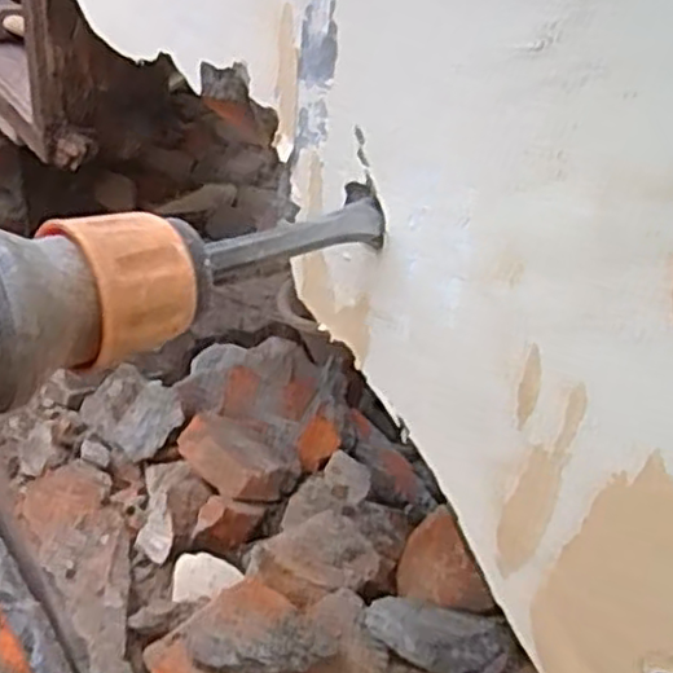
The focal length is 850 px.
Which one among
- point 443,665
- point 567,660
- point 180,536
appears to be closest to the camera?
point 567,660

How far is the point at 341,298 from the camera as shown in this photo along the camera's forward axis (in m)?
0.459

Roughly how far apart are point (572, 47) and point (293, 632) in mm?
586

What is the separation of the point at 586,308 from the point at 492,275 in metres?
0.050

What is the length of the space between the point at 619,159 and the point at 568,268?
4.9 centimetres

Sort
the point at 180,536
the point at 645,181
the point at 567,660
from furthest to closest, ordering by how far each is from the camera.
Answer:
the point at 180,536 > the point at 567,660 > the point at 645,181

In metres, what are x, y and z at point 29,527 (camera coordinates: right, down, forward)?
(-0.340, 0.206, 0.977)

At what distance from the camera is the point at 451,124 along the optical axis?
0.356 meters

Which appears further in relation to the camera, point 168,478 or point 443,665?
point 168,478

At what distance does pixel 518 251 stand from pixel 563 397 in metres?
0.062

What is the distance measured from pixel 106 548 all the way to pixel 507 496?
0.634 m

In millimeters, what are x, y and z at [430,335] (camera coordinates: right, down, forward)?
(45, -2, 412)

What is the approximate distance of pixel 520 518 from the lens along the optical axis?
394mm

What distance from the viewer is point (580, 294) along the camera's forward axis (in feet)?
1.053

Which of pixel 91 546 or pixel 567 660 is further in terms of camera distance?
pixel 91 546

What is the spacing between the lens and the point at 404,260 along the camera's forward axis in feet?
1.335

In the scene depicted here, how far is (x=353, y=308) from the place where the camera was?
1.490 feet

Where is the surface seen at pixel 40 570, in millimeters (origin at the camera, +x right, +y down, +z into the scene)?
(-310, 239, 930)

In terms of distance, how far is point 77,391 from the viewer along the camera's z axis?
3.705 ft

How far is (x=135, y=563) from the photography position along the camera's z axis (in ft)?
3.080

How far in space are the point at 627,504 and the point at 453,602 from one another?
1.644 feet

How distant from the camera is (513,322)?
14.19 inches

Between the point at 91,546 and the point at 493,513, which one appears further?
the point at 91,546
